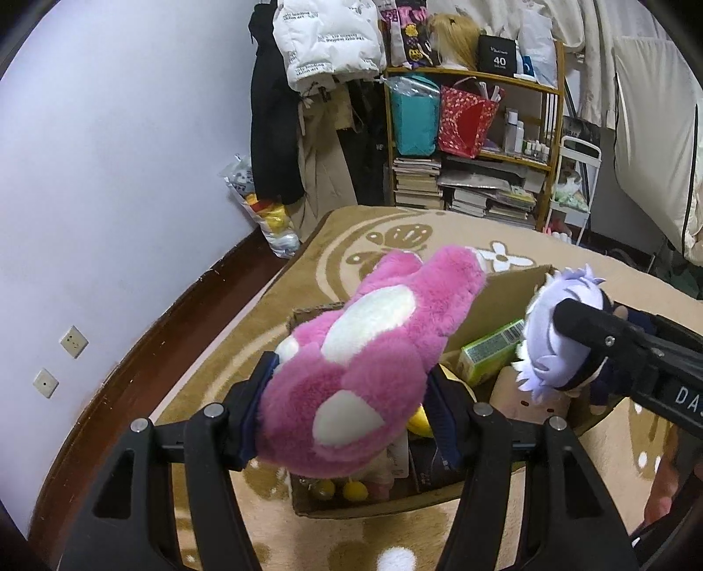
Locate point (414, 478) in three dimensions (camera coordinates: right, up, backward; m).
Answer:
(0.055, -0.157, -0.177)

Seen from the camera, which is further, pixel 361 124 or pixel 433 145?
pixel 361 124

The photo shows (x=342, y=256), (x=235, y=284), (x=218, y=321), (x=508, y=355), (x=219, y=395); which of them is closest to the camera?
(x=508, y=355)

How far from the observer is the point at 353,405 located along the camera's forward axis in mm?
69

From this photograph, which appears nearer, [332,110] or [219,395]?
[219,395]

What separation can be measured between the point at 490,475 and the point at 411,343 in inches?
1.98

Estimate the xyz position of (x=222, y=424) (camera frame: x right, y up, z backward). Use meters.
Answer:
(-0.037, -0.041, -0.067)

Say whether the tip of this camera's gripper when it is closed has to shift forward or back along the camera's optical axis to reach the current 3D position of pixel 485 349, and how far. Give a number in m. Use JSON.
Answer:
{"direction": "forward", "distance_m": 0.082}

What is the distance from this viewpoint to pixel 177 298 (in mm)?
950

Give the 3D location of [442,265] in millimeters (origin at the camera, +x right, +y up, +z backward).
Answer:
(37, 8, -102)

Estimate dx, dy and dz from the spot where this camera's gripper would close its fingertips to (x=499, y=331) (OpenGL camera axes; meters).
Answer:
(0.142, -0.007, -0.092)

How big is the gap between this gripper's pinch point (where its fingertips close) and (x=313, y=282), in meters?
0.293

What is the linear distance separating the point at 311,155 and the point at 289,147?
110 mm

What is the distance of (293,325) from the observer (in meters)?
0.195

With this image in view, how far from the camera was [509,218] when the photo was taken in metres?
1.007

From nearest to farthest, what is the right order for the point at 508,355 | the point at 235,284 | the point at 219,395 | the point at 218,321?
the point at 508,355 → the point at 219,395 → the point at 218,321 → the point at 235,284

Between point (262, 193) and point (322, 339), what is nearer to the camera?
point (322, 339)

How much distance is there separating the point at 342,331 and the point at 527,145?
1.216 m

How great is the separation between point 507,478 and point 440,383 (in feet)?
0.153

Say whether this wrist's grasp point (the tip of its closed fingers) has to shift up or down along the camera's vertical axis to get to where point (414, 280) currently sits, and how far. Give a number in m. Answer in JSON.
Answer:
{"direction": "up", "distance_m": 0.037}

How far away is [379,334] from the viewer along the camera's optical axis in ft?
0.294

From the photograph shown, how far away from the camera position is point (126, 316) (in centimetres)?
73.8

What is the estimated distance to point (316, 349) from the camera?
0.310 ft

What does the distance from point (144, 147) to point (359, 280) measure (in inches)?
34.66

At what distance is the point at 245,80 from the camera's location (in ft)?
2.856

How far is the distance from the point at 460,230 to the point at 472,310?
0.284 m

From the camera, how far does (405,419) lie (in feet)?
0.246
